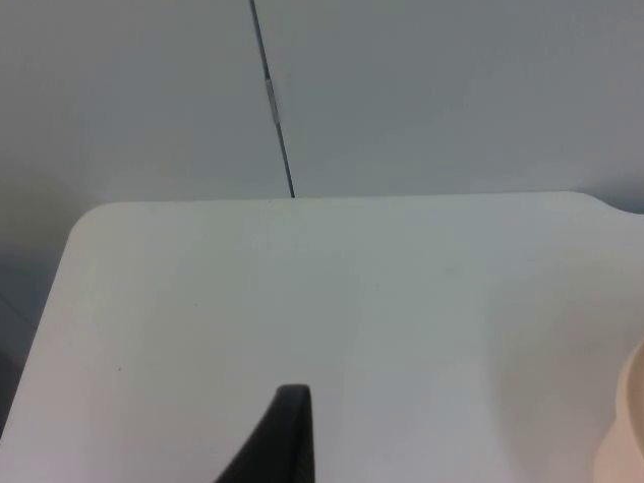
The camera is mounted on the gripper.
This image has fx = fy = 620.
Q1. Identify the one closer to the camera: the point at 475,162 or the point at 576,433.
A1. That's the point at 576,433.

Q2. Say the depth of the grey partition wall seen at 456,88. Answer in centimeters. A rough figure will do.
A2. Its depth is about 49 cm.

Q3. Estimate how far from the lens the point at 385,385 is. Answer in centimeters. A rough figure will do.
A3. Maybe 48 cm.

